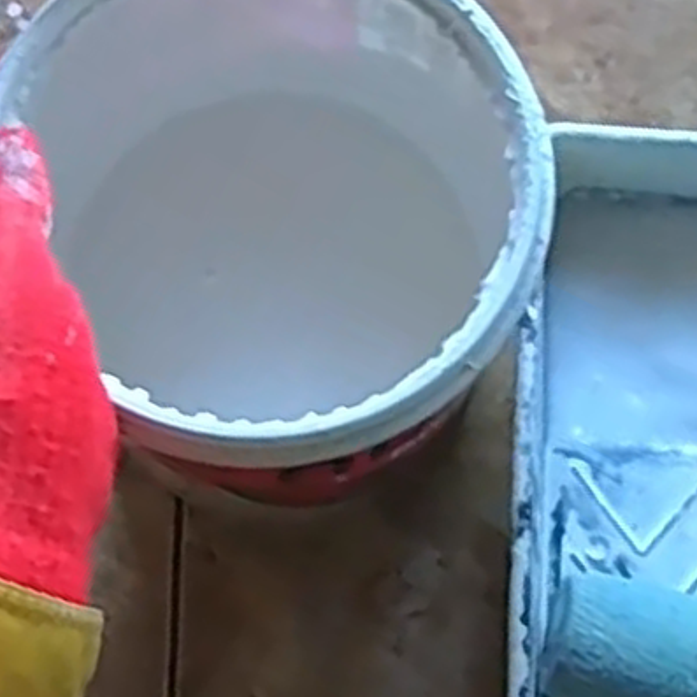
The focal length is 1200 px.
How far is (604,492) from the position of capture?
504mm

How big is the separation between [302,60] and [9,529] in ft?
0.755

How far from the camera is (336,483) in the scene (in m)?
0.422

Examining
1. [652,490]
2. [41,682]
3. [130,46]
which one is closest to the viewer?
[41,682]

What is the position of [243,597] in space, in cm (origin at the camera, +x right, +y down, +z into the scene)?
(-4.6, 10.8, 52.3)

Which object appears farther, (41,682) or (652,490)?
(652,490)

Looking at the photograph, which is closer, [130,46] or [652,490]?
[130,46]

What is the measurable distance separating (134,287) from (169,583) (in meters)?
0.131

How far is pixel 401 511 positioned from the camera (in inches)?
20.93

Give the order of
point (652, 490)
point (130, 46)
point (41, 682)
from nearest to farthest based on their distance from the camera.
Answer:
point (41, 682) < point (130, 46) < point (652, 490)

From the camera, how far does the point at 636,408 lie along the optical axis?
519 millimetres

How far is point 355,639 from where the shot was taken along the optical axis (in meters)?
0.517

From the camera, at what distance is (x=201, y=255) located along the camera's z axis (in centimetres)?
49.4

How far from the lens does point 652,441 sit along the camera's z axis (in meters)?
0.513

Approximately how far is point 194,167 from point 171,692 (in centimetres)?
22.2

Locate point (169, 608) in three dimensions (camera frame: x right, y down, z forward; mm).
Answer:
(-78, 112, 521)

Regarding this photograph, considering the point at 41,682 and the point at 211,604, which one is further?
the point at 211,604

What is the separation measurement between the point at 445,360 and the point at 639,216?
21.8 cm

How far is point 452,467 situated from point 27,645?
10.38 inches

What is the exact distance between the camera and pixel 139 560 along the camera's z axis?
1.723 feet

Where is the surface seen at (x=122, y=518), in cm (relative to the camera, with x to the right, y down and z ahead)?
(-10.0, 7.5, 53.0)

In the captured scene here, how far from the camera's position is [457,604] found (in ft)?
1.707

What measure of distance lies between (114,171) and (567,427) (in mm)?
217
